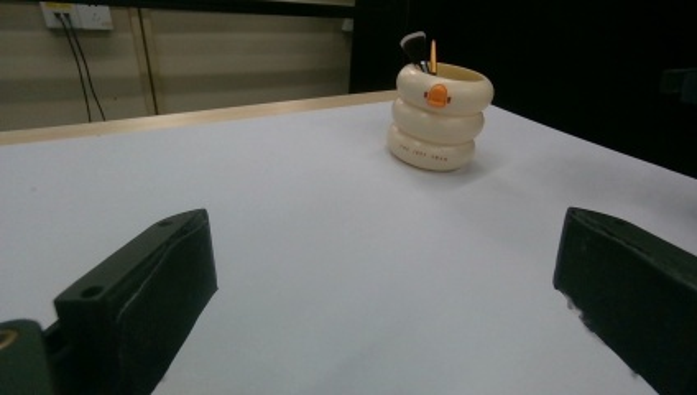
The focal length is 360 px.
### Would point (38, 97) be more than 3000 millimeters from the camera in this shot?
No

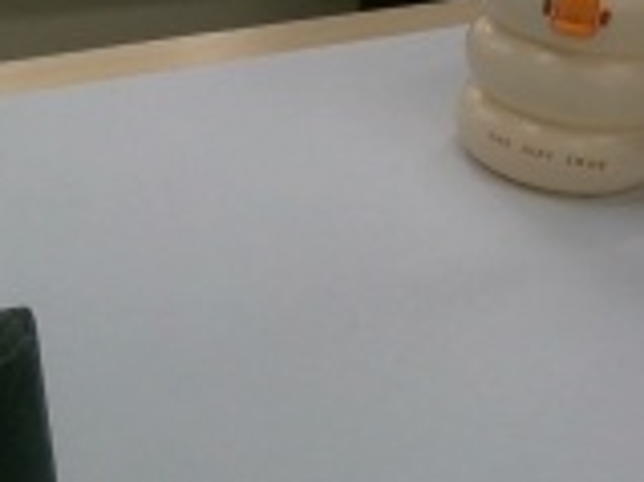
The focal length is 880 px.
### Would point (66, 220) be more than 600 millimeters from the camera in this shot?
No

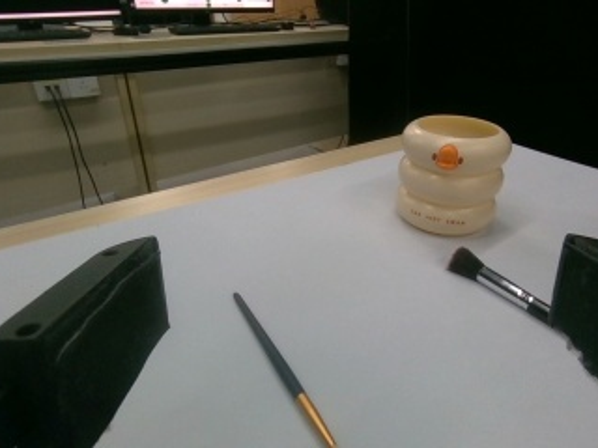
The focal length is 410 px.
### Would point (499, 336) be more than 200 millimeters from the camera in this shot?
Yes

